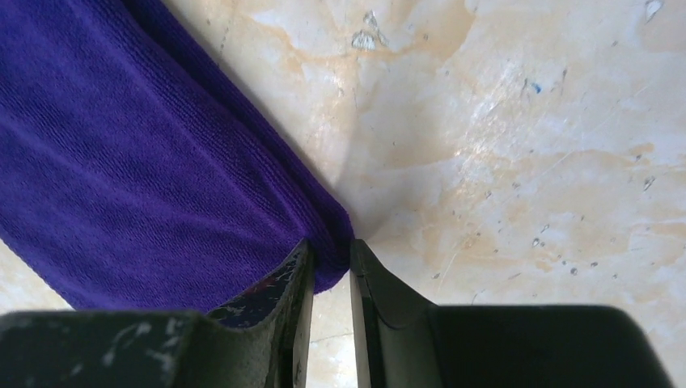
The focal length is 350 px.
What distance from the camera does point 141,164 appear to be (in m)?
0.146

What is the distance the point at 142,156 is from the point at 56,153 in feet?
0.143

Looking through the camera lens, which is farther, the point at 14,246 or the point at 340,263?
the point at 14,246

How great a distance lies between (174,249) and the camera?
16.3cm

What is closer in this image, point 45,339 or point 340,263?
point 45,339

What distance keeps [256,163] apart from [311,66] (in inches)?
1.65

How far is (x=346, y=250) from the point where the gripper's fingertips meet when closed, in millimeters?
6

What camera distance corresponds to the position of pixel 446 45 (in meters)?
0.113

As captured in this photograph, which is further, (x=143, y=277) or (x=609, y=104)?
(x=143, y=277)

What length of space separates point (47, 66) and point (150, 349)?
15.8 centimetres

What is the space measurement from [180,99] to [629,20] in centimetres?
14.7

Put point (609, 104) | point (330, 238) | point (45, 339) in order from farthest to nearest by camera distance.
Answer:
1. point (330, 238)
2. point (609, 104)
3. point (45, 339)

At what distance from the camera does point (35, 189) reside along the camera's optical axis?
16.4 cm

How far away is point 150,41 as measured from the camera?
0.124 m

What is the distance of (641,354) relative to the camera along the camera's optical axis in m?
0.031

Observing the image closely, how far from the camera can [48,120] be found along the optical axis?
0.145 m

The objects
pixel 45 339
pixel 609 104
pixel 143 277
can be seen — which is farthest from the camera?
pixel 143 277

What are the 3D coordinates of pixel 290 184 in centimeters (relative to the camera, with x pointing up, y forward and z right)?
(0.5, 13.8, -2.1)

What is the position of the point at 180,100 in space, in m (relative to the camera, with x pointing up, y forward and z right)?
(0.035, 0.128, -0.060)

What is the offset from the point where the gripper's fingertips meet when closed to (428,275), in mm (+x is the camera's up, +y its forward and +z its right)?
(-14, 5, 41)

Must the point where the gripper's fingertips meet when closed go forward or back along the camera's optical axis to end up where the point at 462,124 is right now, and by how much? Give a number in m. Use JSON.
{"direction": "back", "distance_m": 0.026}

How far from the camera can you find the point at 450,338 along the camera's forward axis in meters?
0.036

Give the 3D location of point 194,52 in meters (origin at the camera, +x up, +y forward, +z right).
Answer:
(0.053, 0.127, -0.055)

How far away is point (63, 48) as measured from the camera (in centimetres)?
13.1

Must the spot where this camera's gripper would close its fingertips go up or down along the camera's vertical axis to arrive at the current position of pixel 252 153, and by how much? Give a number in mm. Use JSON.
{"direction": "up", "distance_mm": 37}

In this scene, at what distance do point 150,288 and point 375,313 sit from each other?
149mm

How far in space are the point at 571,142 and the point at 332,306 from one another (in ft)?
0.406
